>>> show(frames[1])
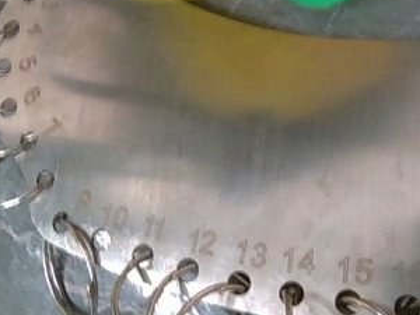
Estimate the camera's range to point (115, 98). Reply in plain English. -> I'd estimate 12.3 cm.
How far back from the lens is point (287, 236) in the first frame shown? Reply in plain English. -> Somewhere near 10.1 cm.
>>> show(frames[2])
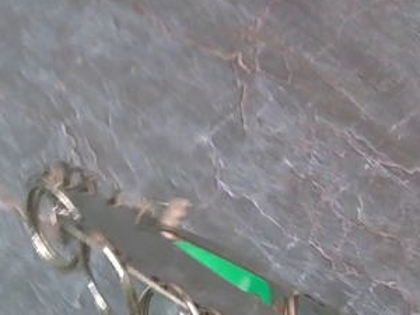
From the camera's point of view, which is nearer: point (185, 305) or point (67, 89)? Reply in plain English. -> Point (185, 305) sits closer.
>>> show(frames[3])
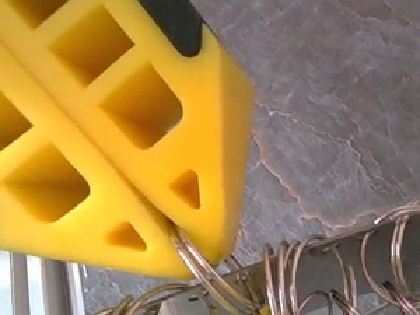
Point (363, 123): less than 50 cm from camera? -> yes
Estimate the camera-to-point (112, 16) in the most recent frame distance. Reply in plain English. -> 8.5 cm from the camera.
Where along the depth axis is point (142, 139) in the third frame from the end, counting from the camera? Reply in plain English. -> The depth is 11.8 cm.
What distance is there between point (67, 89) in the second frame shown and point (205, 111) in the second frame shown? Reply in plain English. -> 6.4 cm or so.
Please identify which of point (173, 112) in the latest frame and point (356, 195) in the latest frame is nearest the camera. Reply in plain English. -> Closer: point (173, 112) in the latest frame
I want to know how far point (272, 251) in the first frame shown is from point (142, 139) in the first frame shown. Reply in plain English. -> It's about 3.7 cm.
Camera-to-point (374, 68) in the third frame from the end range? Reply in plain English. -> That's 9.9 cm.
